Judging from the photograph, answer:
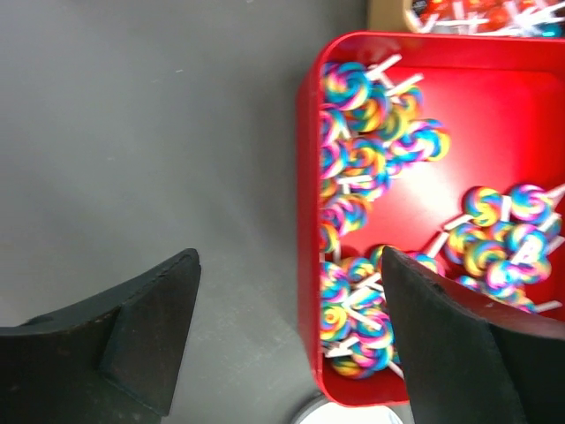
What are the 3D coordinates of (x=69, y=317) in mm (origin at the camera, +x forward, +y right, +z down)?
(76, -49, 23)

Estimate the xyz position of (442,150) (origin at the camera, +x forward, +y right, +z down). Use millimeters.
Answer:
(212, 96, -38)

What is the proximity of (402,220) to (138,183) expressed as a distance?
165mm

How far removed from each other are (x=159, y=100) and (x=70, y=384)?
6.67 inches

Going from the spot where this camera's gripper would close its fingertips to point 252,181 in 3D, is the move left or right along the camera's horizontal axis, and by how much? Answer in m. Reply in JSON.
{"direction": "left", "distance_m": 0.022}

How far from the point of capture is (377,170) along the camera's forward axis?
0.20m

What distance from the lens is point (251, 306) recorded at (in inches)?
8.66

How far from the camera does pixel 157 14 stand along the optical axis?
0.19 meters

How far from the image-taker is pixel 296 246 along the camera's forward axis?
21.9 cm

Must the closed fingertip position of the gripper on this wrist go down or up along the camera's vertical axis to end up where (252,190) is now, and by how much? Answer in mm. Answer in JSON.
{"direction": "up", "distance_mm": 33}

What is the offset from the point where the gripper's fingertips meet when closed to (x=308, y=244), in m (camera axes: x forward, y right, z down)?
(0.033, 0.010, -0.002)

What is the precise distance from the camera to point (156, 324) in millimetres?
103

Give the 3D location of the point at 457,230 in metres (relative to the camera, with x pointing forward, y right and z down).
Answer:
(0.224, 0.111, 0.011)

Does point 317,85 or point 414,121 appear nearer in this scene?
point 317,85

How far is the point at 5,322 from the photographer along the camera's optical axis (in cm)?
20.3

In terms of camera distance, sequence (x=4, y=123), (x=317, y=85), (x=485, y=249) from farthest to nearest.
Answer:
(x=485, y=249) → (x=4, y=123) → (x=317, y=85)

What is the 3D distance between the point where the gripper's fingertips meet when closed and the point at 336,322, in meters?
0.07

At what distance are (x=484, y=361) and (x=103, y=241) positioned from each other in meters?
0.20

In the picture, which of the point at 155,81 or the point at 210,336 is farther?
the point at 210,336

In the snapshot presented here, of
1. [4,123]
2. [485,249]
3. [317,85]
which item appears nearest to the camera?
[317,85]

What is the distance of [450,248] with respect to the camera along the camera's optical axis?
0.22 metres

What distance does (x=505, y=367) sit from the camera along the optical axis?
63mm

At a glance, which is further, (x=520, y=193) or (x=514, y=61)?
(x=520, y=193)

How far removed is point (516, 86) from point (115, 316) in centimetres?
25.8

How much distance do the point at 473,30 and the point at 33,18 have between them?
0.25 m

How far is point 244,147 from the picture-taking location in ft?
0.68

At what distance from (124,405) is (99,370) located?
0.02 meters
